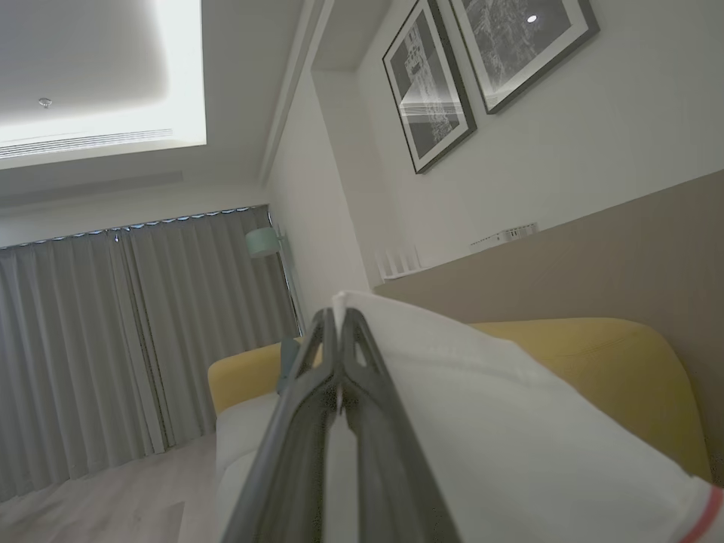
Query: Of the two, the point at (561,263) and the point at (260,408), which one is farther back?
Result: point at (260,408)
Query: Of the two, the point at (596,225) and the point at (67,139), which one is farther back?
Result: point at (67,139)
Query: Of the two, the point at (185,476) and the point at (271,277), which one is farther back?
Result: point at (271,277)
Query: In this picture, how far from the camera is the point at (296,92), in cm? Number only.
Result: 240
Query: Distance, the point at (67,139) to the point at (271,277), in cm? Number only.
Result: 203
